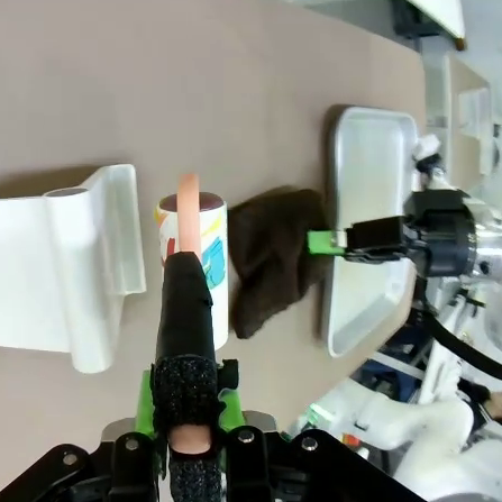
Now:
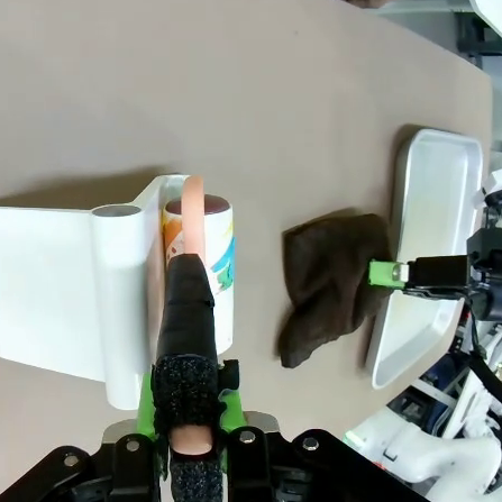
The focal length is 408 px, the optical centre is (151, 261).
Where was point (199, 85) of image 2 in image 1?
[133, 84]
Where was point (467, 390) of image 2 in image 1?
[434, 361]
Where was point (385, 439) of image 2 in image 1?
[355, 411]
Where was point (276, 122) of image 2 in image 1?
[207, 112]
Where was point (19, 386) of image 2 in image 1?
out of view
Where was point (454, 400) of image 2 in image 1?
[422, 371]
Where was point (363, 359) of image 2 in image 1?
[317, 329]
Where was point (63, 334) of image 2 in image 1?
[29, 311]
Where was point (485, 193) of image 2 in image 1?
[415, 160]
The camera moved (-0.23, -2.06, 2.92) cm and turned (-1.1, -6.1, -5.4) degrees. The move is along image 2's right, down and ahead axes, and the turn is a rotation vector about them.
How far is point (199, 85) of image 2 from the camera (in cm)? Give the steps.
Match in image 1: (133, 84)
Lens distortion: too large to triangulate
Depth ~ 26.8 cm
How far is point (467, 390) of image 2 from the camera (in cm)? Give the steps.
Match in image 1: (434, 361)
Lens distortion: too large to triangulate
Depth ~ 151.5 cm
